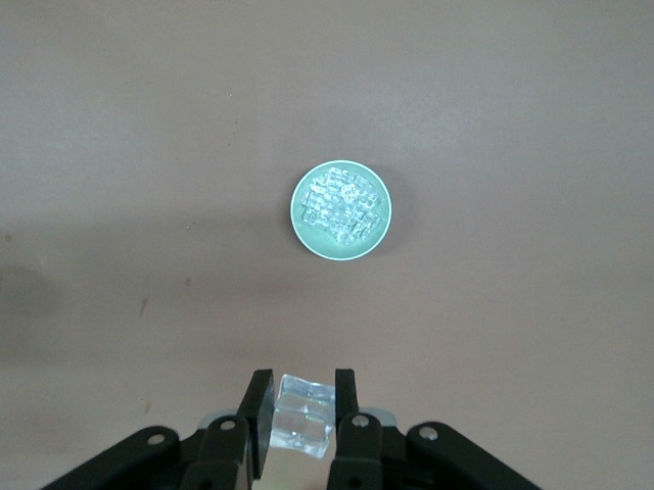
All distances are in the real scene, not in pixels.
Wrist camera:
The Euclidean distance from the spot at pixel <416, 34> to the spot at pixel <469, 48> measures 7.5 cm.
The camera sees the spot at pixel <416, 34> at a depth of 52.8 cm.
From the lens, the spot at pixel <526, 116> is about 54.6 cm away.
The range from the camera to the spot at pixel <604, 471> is 66.4 cm.
